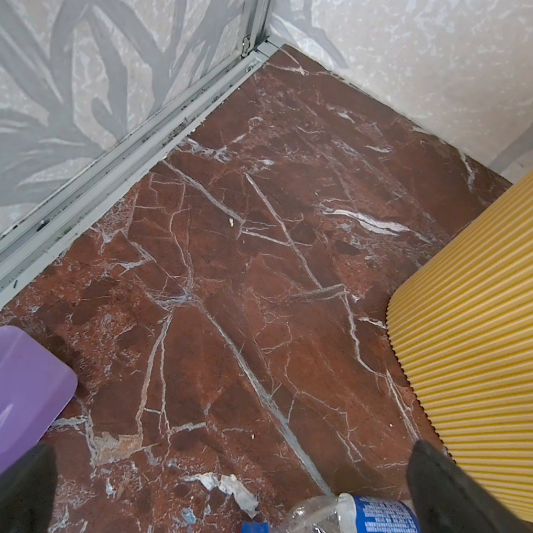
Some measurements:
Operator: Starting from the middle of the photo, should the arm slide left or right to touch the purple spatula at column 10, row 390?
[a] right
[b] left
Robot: [b]
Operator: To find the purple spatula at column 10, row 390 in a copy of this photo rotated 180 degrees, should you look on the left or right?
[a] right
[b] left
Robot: [a]
